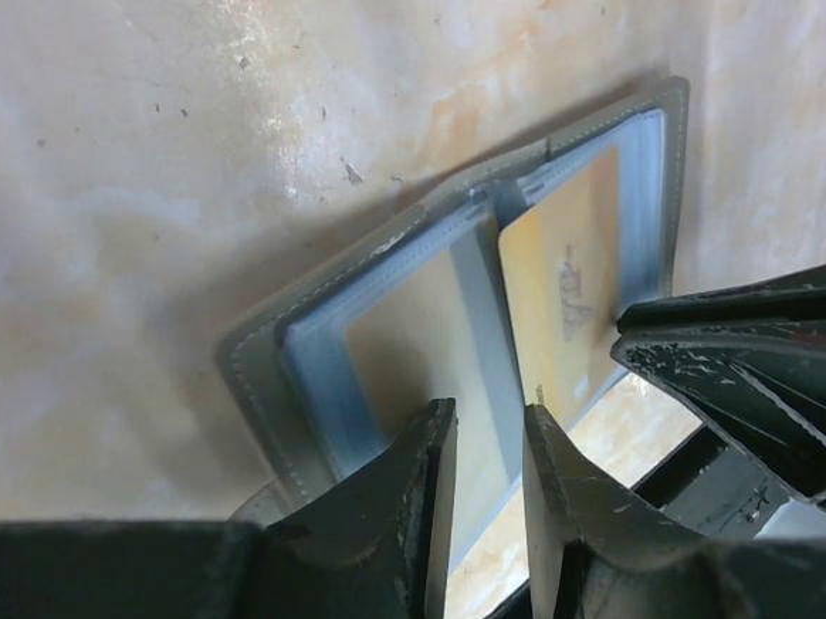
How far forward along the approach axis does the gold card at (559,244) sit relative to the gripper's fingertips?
About 4.6 cm.

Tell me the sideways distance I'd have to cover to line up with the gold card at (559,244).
2.0 cm right, approximately.

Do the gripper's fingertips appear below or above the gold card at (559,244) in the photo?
In the photo, the gripper's fingertips are below the gold card at (559,244).

